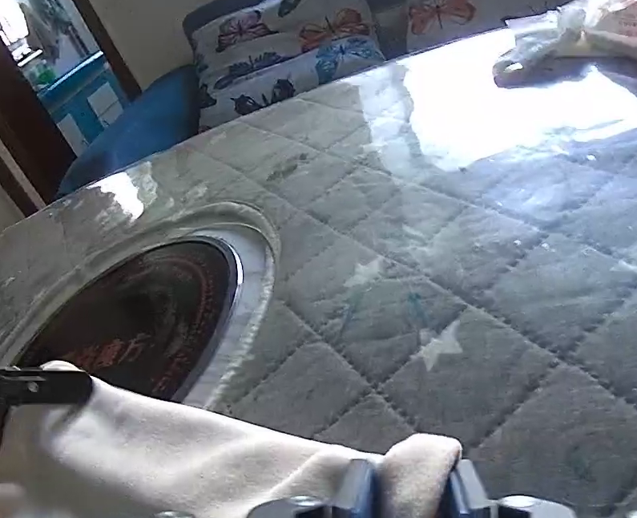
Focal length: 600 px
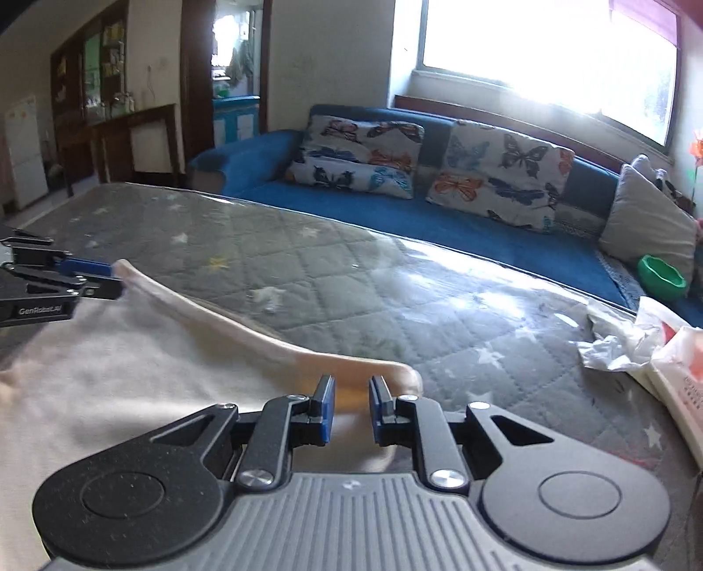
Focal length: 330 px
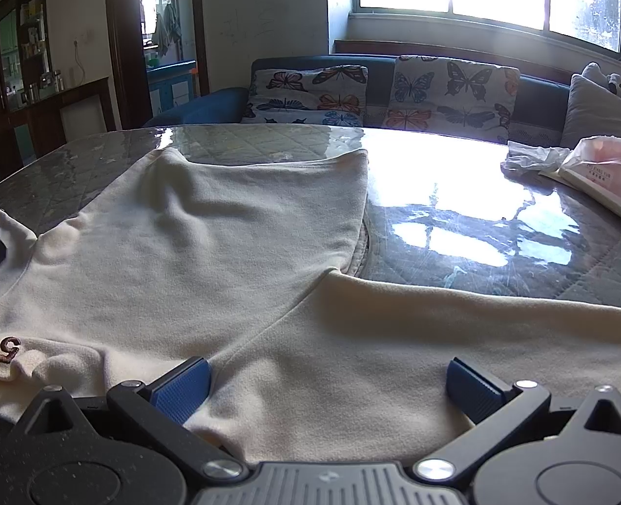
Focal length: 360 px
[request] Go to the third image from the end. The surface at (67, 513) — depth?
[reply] The camera is 0.212 metres from the surface at (67, 513).
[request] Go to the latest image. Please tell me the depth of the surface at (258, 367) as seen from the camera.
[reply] Estimated at 0.151 metres.
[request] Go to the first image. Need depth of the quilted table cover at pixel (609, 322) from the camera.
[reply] I'd say 0.195 metres.
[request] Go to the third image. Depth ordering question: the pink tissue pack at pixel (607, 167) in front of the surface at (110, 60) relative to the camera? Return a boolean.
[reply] true
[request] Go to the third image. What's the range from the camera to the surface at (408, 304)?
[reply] The surface at (408, 304) sits about 0.173 metres away.
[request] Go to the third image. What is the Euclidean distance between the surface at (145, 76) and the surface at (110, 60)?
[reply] About 0.348 metres.
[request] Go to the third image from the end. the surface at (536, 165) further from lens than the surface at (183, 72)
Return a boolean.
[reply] false
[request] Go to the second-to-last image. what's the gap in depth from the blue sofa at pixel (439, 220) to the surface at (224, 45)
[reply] My estimate is 1.306 metres.
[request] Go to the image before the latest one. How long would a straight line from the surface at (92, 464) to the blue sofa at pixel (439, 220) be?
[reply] About 1.295 metres.
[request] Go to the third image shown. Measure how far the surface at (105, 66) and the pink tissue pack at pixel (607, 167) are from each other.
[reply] Close to 2.956 metres.
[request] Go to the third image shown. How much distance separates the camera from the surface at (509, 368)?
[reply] Close to 0.145 metres.
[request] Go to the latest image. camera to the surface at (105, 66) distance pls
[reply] Somewhere near 2.157 metres.
